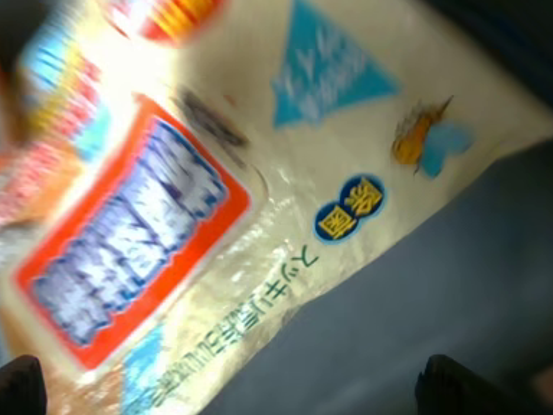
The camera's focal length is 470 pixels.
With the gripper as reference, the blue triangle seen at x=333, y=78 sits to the right.
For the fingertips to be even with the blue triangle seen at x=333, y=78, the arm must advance 0.045 m.
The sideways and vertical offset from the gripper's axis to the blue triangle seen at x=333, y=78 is 0.026 m right and 0.053 m up.
